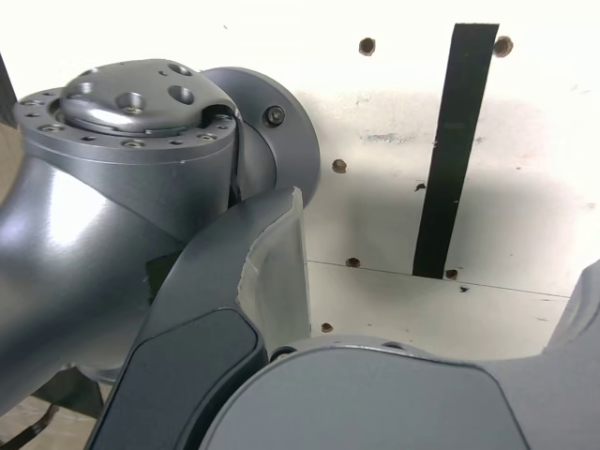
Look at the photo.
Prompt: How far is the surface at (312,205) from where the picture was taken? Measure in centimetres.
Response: ~24.1 cm

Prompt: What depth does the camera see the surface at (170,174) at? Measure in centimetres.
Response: ~10.6 cm

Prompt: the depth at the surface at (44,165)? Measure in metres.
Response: ~0.099 m

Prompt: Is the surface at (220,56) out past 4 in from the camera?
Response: yep

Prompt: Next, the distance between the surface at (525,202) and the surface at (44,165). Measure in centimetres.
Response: ~22.8 cm

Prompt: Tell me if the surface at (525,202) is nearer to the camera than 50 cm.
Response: yep

